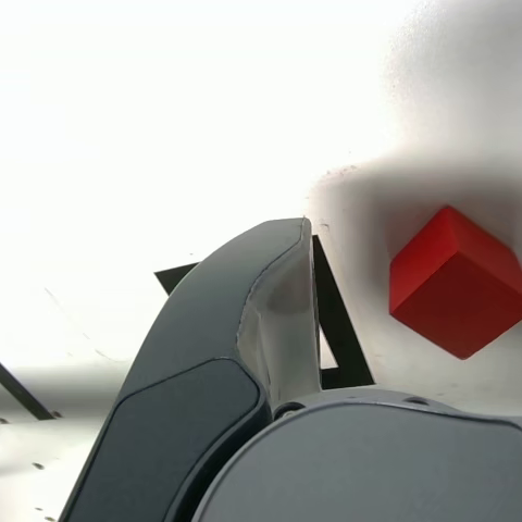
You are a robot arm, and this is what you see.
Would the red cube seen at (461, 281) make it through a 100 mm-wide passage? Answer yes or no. Yes
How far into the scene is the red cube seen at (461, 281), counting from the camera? I'd estimate 0.158 m.
